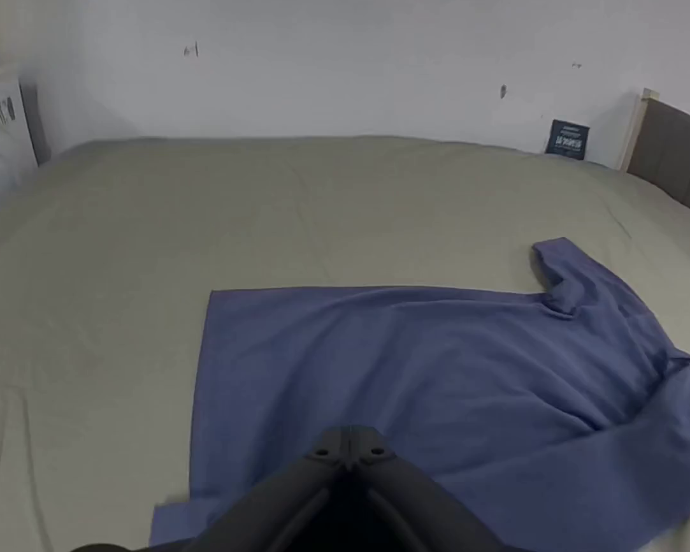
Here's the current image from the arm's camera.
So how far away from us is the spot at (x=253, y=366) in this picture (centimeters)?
34.6
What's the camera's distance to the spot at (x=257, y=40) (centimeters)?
89.5
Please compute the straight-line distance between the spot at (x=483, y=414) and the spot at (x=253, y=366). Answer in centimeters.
22.8
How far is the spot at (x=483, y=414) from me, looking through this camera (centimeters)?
30.7
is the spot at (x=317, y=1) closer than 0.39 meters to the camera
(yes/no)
No
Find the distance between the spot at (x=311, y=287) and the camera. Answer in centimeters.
44.1
